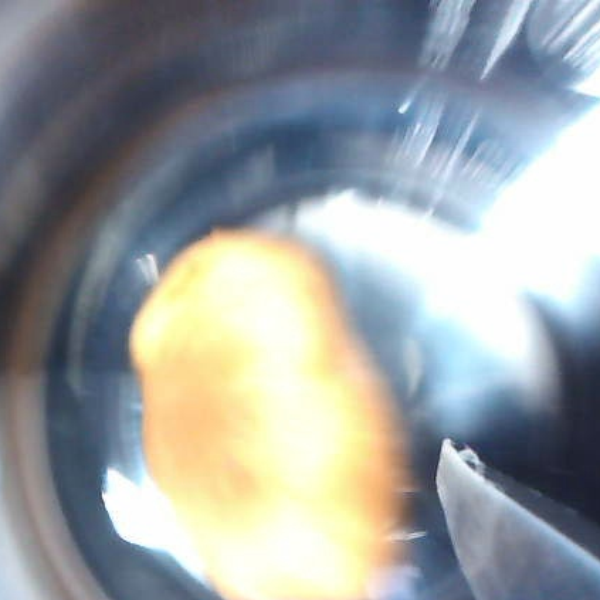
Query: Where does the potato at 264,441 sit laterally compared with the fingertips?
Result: Right: 0.008m
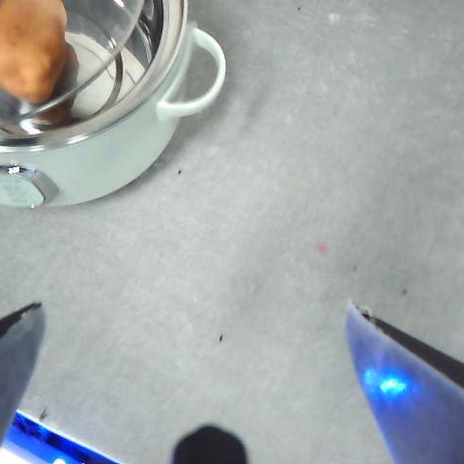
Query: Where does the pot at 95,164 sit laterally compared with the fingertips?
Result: Left: 0.081m
